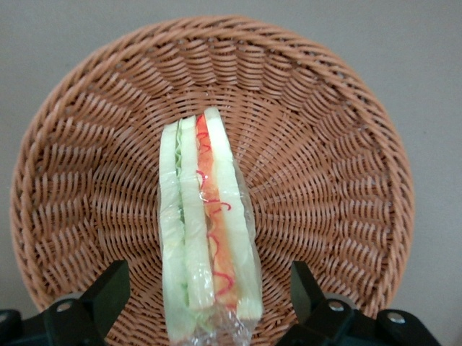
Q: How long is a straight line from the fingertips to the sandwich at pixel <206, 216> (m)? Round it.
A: 0.03 m
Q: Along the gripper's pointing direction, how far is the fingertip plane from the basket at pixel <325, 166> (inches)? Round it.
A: 3 in
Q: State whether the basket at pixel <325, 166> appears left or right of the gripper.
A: right
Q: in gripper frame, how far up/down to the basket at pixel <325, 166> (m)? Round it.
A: up: 0.05 m
